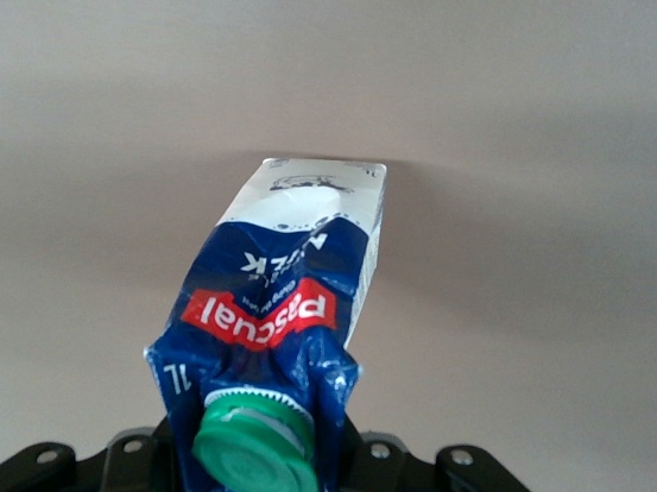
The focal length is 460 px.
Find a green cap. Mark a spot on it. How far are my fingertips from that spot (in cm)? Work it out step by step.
Where the fingertips would meet: pixel (264, 410), depth ≈ 16.4 cm
Green cap: pixel (253, 442), depth ≈ 11.1 cm
Ahead = object depth - fingertip depth = 11.1 - 16.4 = -5.3 cm
Right of the fingertips ≈ 0.1 cm
Down from the fingertips ≈ -1.1 cm
Total distance = √(ahead² + right² + down²) = √((-5.3)² + 0.1² + (-1.1)²) = 5.4 cm
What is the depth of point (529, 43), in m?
0.276
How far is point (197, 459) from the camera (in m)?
0.121
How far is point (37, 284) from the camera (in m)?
0.429
